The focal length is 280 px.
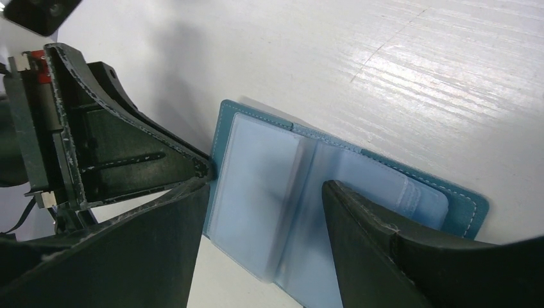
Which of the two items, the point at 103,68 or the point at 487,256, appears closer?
the point at 487,256

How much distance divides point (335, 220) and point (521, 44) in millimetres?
101

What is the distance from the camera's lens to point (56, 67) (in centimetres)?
16.2

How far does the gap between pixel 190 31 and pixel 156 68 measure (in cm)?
6.1

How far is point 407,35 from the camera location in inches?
5.13

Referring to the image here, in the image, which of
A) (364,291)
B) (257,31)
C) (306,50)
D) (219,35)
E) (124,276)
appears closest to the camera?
(124,276)

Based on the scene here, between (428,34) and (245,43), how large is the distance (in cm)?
11.6

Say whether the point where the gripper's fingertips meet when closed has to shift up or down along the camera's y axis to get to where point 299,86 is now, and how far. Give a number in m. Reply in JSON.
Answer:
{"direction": "up", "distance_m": 0.058}

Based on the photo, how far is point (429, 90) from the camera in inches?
4.94

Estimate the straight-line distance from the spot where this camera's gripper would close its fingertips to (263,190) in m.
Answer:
0.02

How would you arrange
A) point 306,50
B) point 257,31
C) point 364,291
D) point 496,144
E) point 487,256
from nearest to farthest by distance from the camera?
point 487,256 < point 364,291 < point 496,144 < point 306,50 < point 257,31

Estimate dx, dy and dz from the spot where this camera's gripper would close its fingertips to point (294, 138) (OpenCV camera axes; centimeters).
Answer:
(1.6, -2.6, 0.5)

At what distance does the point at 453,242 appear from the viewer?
65mm

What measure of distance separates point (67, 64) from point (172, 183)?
0.09 metres

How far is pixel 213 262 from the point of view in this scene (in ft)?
0.74

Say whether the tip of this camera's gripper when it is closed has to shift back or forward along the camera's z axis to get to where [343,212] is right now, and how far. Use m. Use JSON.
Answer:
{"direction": "back", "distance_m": 0.036}

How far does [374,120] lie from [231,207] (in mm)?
106

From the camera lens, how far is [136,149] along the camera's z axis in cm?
18.2

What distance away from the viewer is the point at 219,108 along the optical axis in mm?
215

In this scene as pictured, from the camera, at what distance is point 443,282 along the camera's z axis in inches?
2.10

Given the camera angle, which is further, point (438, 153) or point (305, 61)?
point (305, 61)

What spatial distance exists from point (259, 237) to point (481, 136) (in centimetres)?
12.5

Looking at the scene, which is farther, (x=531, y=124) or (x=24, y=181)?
(x=24, y=181)

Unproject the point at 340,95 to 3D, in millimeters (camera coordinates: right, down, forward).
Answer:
(39, -31, 152)

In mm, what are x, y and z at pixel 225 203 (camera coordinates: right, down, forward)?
(-30, 35, 189)

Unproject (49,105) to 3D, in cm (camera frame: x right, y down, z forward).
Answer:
(-13.4, -2.9, 16.6)

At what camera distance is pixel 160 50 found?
0.866 ft
